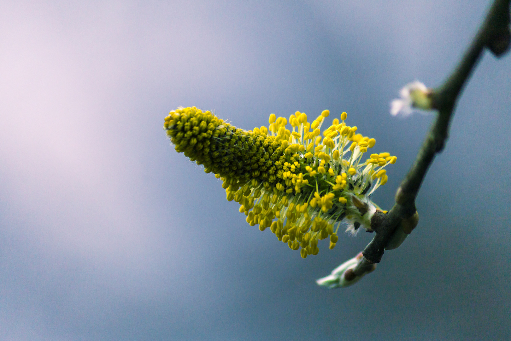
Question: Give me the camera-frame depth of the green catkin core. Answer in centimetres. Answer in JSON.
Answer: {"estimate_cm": 5.5}

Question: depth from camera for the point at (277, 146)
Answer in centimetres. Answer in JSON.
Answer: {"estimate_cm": 5.6}

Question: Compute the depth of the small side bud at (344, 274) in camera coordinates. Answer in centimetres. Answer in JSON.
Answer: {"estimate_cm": 6.7}

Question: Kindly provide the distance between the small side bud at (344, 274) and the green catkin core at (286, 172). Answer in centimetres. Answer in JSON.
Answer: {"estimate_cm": 2.3}

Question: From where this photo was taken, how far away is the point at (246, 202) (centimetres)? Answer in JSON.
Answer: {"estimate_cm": 5.8}

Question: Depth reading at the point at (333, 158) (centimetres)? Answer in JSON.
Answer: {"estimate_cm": 5.8}

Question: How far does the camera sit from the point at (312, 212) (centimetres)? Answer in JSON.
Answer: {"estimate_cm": 5.8}

